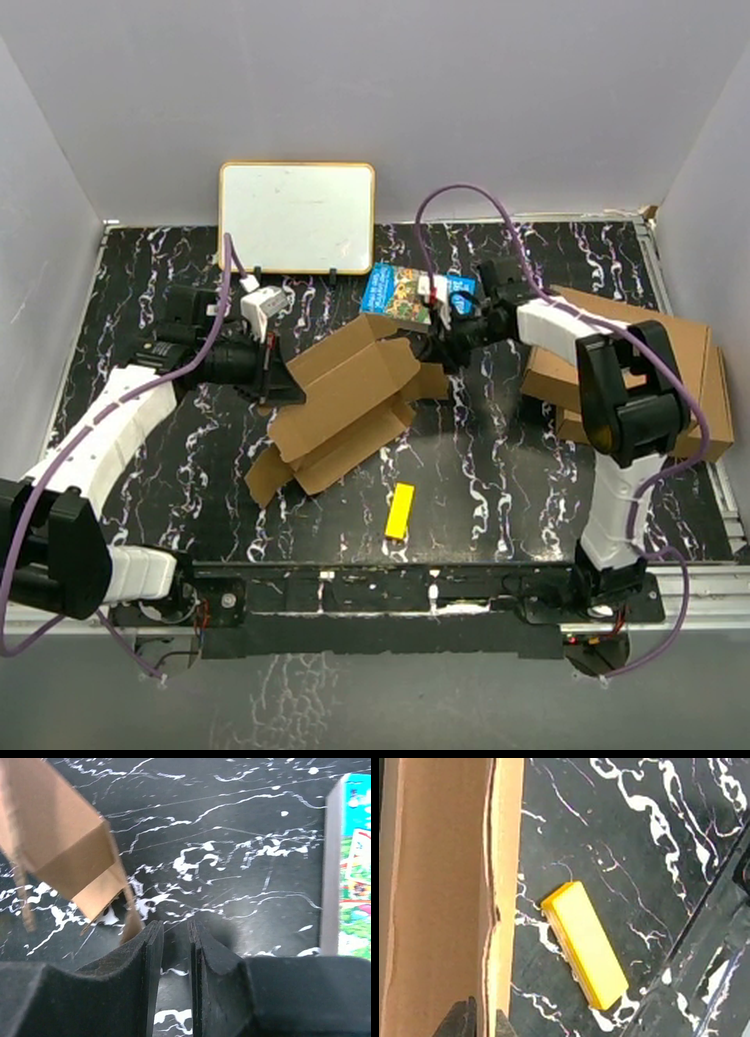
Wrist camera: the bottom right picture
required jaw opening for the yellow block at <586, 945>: 0.03 m.
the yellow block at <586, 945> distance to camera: 0.36 m.
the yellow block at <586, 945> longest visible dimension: 0.09 m.
